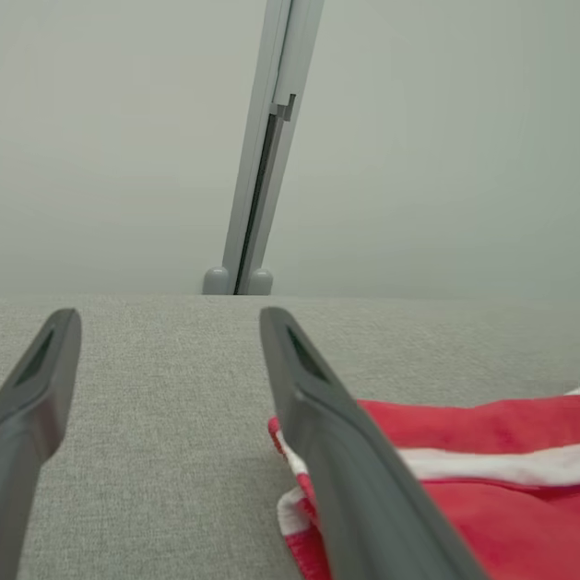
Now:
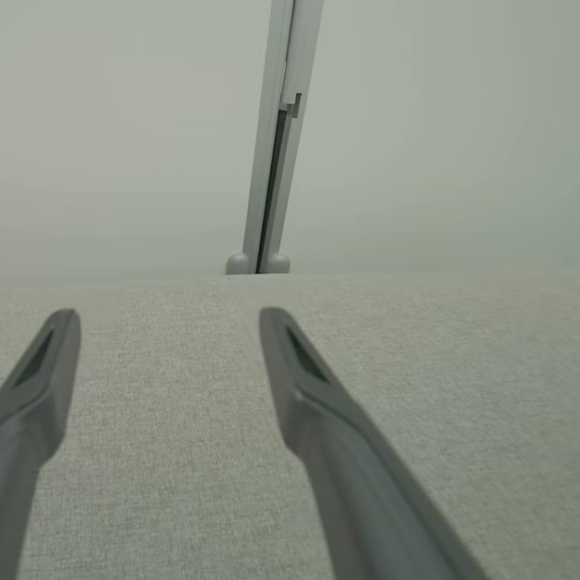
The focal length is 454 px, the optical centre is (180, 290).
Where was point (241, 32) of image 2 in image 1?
[232, 22]
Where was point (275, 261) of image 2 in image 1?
[256, 276]
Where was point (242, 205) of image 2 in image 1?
[225, 214]
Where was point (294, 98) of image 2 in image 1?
[287, 99]
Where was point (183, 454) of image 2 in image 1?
[144, 570]
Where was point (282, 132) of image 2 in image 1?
[272, 137]
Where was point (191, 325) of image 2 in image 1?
[162, 364]
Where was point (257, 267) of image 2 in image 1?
[237, 283]
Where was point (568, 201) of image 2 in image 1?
[562, 227]
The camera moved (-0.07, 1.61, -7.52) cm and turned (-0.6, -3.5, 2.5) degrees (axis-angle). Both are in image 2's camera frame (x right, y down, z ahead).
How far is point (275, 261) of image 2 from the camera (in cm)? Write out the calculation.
Same point in image 1: (256, 276)
Lens distortion: small
With the camera's turn undone = (256, 276) rotated by (0.6, 3.5, -2.5) degrees = (284, 267)
Shift in x = 284 - 275 = 9 px, too small to triangulate
Depth ≈ 82.1 cm
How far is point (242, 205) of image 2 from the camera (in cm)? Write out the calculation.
Same point in image 1: (225, 214)
Lens distortion: small
With the camera's turn undone = (225, 214) rotated by (0.6, 3.5, -2.5) degrees = (250, 206)
Shift in x = 250 - 242 = 8 px, too small to triangulate
Depth ≈ 75.9 cm
